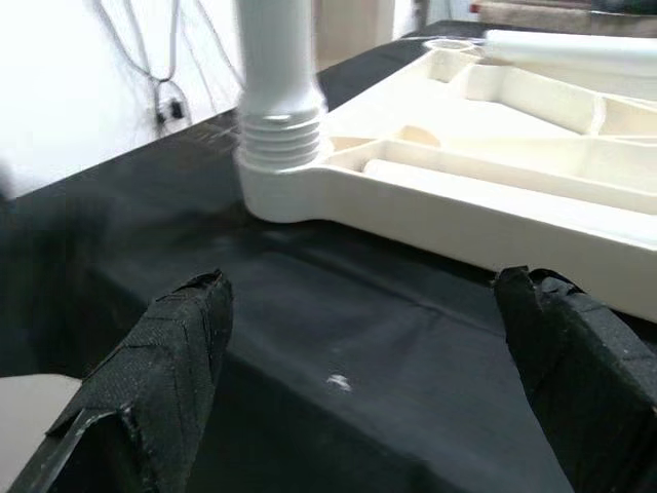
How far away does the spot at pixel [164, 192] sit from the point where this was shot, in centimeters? 27.4 centimeters
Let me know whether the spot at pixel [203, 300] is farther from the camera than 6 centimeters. Yes
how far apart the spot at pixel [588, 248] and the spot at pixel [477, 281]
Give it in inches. 2.0 inches
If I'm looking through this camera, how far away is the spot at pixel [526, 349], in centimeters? 8.9 centimeters
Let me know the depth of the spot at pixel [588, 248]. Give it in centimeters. 17.2 centimeters
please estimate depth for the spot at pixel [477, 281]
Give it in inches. 8.0 inches
